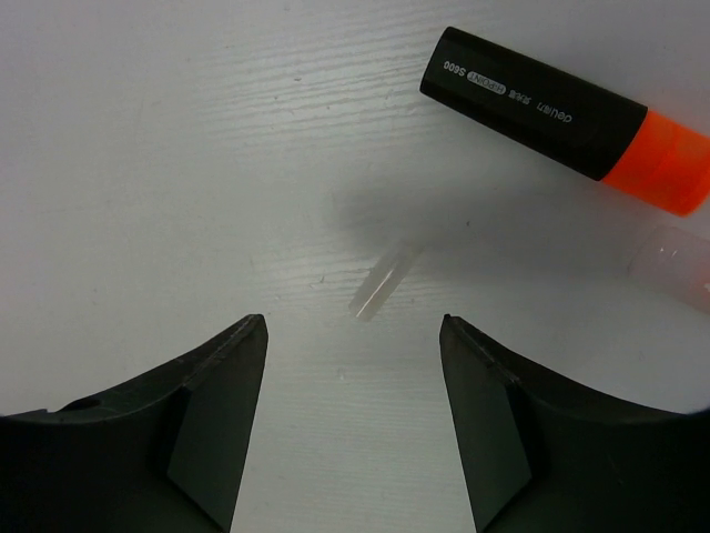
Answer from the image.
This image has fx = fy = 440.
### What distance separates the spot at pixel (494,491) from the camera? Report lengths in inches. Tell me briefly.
3.7 inches, roughly.

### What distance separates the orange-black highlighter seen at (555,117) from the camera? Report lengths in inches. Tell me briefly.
5.8 inches, roughly.

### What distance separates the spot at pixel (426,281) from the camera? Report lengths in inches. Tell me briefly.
7.6 inches, roughly.

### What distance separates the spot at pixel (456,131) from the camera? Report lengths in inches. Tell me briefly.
6.7 inches, roughly.

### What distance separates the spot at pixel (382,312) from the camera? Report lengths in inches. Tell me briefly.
8.0 inches, roughly.

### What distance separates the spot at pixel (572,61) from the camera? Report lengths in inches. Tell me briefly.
6.0 inches, roughly.

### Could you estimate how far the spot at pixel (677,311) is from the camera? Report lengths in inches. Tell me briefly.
Roughly 6.8 inches from the viewpoint.

